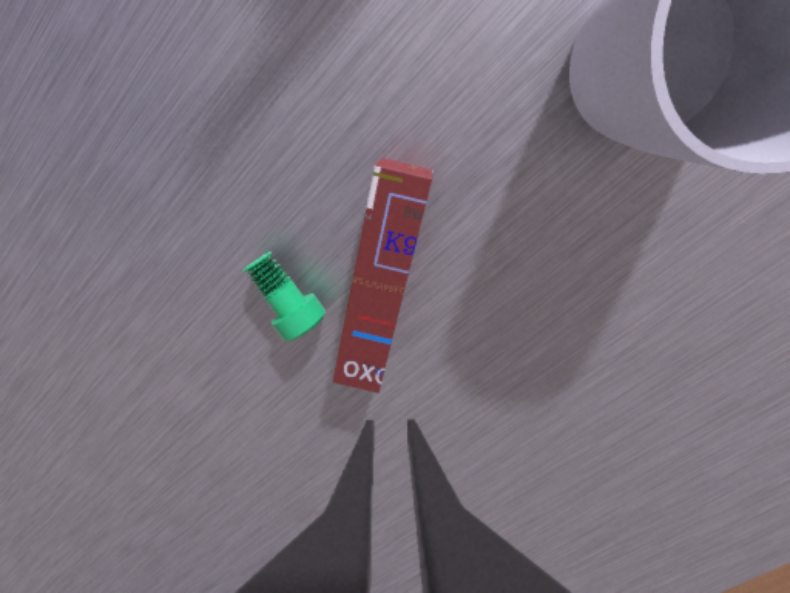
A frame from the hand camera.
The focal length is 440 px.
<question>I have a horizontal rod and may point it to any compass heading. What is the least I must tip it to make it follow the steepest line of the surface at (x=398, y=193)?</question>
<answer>~0 degrees</answer>
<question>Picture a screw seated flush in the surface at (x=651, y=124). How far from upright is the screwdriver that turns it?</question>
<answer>~90 degrees</answer>
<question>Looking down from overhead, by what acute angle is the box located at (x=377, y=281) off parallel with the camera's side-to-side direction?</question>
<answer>~77 degrees</answer>
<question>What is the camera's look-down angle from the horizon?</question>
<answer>~67 degrees</answer>
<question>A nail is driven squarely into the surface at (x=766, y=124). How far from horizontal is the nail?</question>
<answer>~2 degrees</answer>
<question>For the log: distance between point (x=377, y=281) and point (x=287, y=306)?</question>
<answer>~2.3 inches</answer>
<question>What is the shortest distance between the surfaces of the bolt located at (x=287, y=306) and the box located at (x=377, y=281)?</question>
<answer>~0.6 inches</answer>
